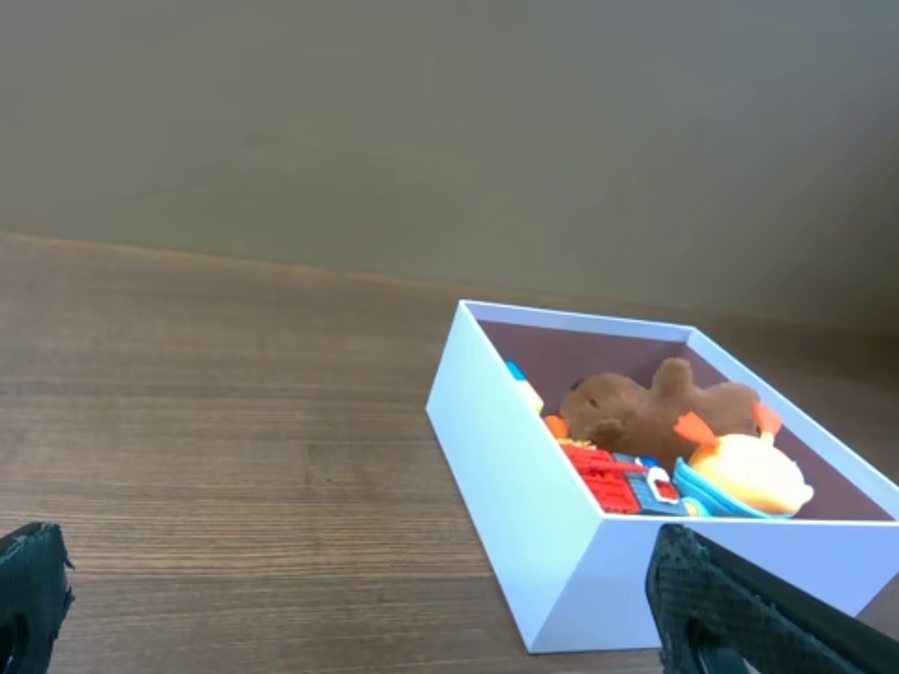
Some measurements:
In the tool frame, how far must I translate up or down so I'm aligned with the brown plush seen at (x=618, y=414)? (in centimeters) Down 13.3 centimeters.
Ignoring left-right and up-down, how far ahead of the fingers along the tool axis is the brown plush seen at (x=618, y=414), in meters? 0.243 meters.
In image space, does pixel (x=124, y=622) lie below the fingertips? Yes.
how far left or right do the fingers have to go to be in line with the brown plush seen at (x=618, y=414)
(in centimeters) Right 15.8 centimeters.
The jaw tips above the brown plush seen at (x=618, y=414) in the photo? No.
